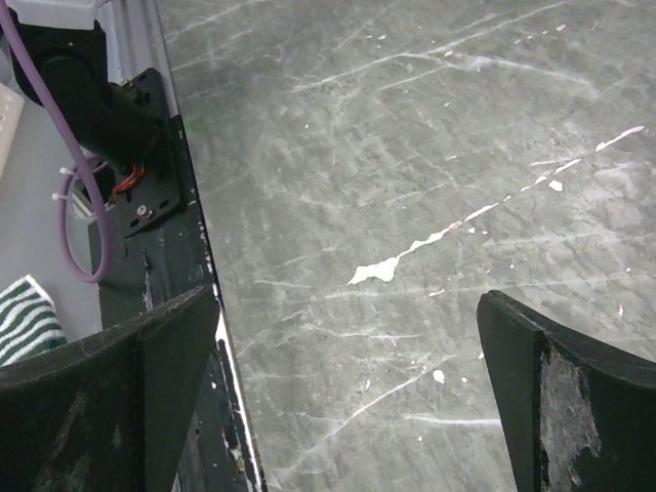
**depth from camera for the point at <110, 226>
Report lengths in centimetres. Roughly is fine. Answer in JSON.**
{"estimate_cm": 44}

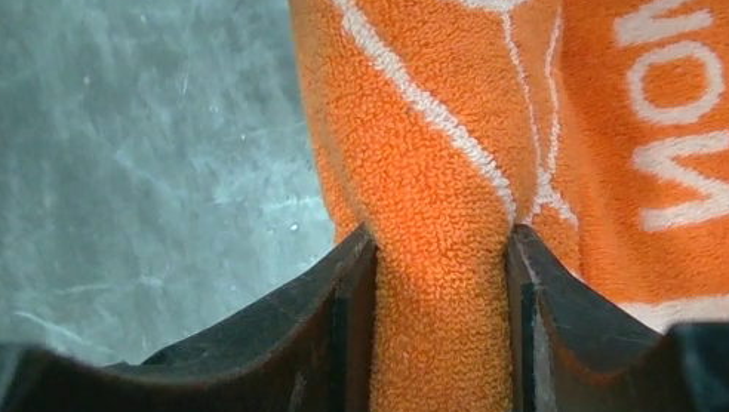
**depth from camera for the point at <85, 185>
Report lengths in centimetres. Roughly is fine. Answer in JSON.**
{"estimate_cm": 28}

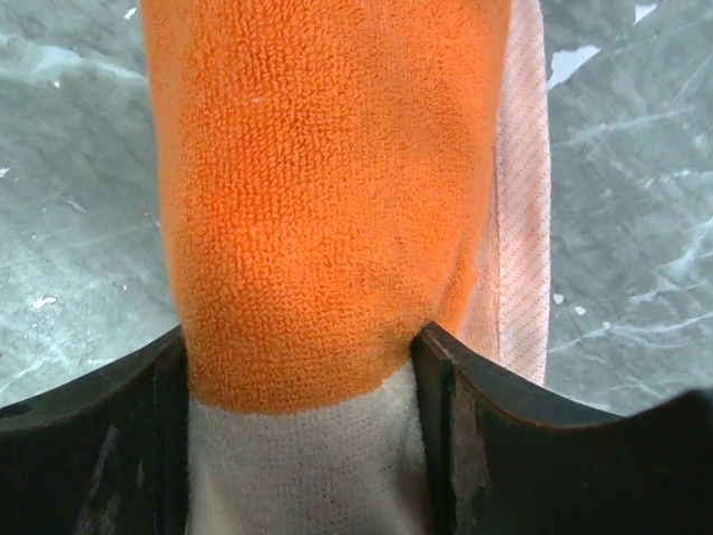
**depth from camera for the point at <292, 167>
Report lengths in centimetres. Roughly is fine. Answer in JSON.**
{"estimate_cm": 10}

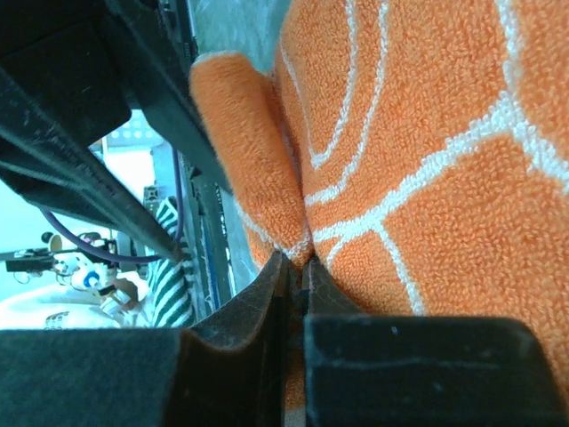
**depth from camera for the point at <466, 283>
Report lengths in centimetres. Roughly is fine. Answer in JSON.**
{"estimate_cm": 7}

